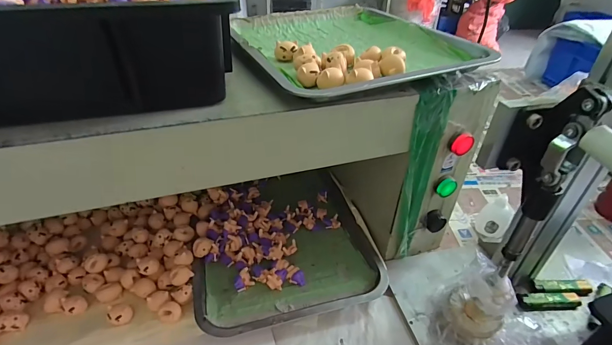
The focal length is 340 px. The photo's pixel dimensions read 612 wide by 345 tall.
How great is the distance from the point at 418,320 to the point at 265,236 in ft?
0.803

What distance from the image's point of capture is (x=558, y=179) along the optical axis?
271 mm

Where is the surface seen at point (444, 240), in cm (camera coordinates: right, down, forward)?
(23.3, 11.4, 56.5)

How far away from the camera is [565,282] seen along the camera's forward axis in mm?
463

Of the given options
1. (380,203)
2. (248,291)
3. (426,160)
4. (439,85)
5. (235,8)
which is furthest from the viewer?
(380,203)

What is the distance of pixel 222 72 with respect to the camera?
12.43 inches

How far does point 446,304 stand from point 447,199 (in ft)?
0.479

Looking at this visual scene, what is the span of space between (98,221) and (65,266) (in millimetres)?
107

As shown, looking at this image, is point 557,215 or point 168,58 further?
point 557,215

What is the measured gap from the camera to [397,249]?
496mm

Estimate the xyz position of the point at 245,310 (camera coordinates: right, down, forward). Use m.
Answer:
(-0.080, 0.181, 0.438)

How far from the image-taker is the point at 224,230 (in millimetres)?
505

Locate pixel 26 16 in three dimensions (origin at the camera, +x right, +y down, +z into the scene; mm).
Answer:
(-219, -122, 268)

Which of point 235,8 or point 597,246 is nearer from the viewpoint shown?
point 235,8

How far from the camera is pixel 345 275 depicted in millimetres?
488

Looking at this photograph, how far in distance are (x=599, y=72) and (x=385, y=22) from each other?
1.002 feet

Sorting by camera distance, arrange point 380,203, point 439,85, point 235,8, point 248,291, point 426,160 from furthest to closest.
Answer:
point 380,203, point 248,291, point 426,160, point 439,85, point 235,8

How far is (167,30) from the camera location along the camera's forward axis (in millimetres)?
278

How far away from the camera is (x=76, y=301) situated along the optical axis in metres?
0.430

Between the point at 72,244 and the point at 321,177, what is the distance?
1.375ft

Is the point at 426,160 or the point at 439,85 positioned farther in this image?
the point at 426,160

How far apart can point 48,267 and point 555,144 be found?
0.608 meters

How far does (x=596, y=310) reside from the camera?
351 mm
